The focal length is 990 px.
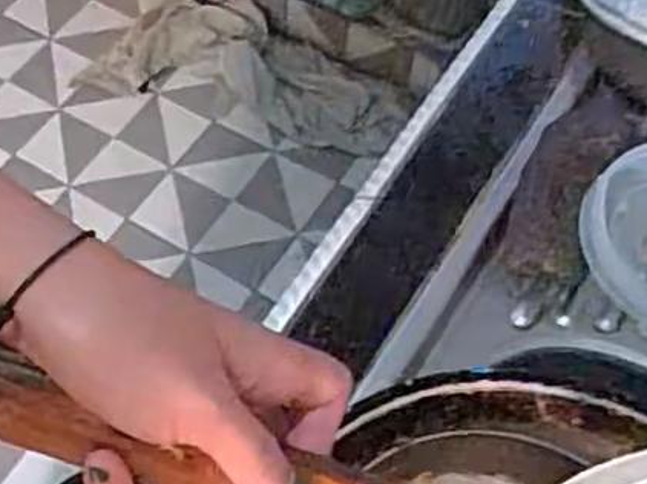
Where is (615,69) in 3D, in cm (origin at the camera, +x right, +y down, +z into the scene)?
(19.9, -11.9, 72.7)

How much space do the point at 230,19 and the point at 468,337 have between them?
141.8 centimetres

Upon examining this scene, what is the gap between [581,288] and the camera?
651 mm

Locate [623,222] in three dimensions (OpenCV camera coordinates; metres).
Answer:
(0.186, -0.012, 0.657)

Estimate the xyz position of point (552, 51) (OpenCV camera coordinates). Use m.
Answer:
(0.165, -0.139, 0.760)

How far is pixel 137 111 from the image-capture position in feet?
6.119

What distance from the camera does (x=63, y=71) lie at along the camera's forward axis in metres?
1.916

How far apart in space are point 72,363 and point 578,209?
1.402ft

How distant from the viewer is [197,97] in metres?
1.876

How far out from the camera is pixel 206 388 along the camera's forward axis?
12.01 inches

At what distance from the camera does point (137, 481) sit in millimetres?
337

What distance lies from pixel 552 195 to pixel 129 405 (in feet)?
1.415

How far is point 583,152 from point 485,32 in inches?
6.31

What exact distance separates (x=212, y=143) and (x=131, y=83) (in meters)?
0.212

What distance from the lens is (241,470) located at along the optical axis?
1.051 ft

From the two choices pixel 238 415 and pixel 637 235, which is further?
pixel 637 235

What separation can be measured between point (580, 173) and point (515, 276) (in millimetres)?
79

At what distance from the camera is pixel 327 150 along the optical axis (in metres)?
1.765

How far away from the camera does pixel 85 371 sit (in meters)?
0.302
